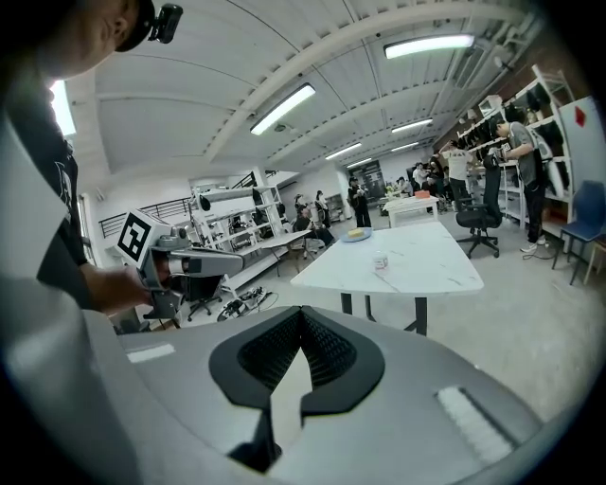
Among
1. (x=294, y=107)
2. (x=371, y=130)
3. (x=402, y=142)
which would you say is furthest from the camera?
(x=402, y=142)

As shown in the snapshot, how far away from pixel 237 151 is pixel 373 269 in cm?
378.2

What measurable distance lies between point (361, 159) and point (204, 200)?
18.955ft

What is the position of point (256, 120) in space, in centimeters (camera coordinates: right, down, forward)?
(-88.0, -214.9, 215.3)

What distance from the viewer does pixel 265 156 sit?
386.9 centimetres

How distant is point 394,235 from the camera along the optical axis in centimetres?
78.8

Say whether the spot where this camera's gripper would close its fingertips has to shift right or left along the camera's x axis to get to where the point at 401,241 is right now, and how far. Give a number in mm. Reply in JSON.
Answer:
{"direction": "right", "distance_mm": 524}

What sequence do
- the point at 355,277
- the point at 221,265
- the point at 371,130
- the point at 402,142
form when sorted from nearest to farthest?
the point at 221,265, the point at 355,277, the point at 371,130, the point at 402,142

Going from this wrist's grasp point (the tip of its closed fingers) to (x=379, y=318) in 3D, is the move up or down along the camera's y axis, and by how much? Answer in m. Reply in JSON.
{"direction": "down", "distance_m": 0.660}

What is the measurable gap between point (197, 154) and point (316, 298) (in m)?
3.57

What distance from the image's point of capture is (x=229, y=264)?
8.34 inches

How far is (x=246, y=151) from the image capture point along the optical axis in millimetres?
3156

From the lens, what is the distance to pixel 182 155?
7.045ft

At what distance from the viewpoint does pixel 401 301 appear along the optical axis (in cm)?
112.6

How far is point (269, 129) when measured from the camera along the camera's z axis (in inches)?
101.64

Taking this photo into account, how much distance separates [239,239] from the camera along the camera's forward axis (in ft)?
10.76

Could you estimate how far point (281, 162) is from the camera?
4597 mm

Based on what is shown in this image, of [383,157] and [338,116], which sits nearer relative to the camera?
[338,116]

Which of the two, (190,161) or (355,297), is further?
(190,161)

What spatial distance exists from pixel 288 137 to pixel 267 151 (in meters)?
0.73

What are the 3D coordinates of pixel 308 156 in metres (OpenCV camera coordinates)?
(0.168, -2.925, 4.840)

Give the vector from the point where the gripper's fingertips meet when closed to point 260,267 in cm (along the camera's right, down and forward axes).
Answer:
(-89.6, 60.2, 281.0)

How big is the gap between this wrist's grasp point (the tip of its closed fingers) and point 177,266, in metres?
0.19

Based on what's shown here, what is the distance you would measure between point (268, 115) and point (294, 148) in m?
1.99

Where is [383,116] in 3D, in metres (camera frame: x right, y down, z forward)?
(2.215, -3.302, 2.943)

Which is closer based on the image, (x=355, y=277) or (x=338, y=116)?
(x=355, y=277)

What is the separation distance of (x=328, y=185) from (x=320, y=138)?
185.4 centimetres
